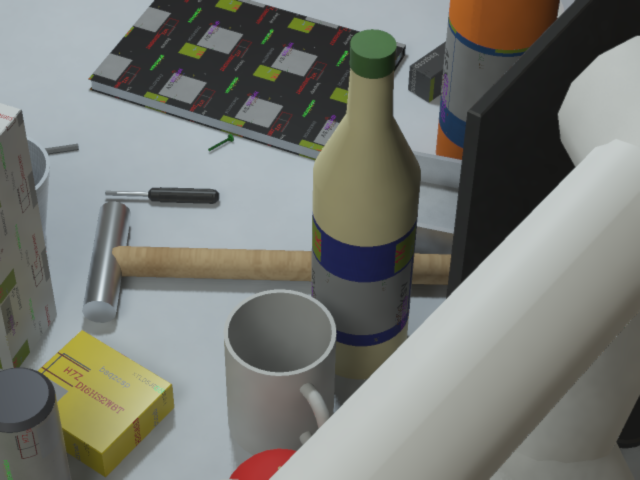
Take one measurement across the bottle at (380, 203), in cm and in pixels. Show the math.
Physical size ~ 7.4 cm
Edges: (313, 202), (418, 205)
Size in the image = sqrt((418 - 313)**2 + (205 - 202)**2) = 105 px
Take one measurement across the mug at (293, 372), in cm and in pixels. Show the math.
Physical size ~ 7.7 cm
Edges: (226, 372), (334, 372)
Size in the image = 334 - 226 = 108 px
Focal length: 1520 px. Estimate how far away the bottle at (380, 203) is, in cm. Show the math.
Distance from the camera = focal length * physical size / size in the image = 1520 * 7.4 / 105 = 107.1 cm
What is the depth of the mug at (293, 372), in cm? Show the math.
Distance from the camera = focal length * physical size / size in the image = 1520 * 7.7 / 108 = 108.4 cm
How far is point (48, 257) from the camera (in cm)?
125.7
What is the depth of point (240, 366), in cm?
105.5
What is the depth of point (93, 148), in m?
1.348
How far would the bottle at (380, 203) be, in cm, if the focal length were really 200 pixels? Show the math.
Distance from the camera = focal length * physical size / size in the image = 200 * 7.4 / 105 = 14.1 cm
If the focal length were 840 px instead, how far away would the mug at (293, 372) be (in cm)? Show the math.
Distance from the camera = focal length * physical size / size in the image = 840 * 7.7 / 108 = 59.9 cm
